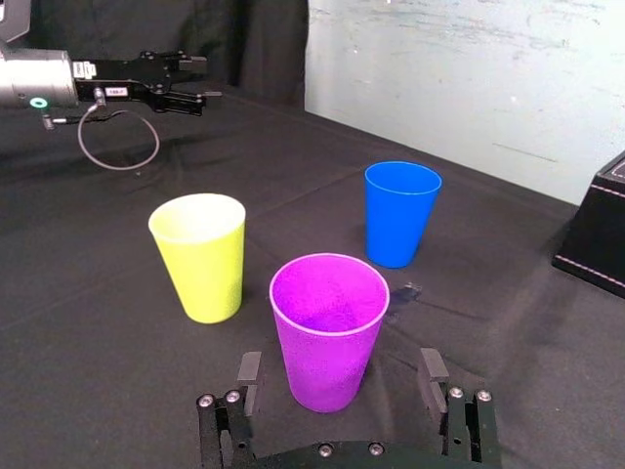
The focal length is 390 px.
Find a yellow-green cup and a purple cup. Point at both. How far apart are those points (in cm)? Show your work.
Yellow-green cup: at (198, 229), depth ≈ 28.9 cm
Purple cup: at (328, 297), depth ≈ 24.4 cm
Offset in the image plane ≈ 10.6 cm
Depth offset = 28.9 − 24.4 = 4.5 cm
Total distance = √(offset in the image plane² + depth offset²) = √(10.6² + 4.5²) = 11.5 cm
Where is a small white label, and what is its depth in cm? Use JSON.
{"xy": [111, 92], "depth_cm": 41.1}
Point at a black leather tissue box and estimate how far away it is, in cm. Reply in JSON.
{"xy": [591, 254], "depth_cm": 33.1}
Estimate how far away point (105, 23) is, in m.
0.764
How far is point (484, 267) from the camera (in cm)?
35.6
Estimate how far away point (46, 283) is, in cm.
31.9
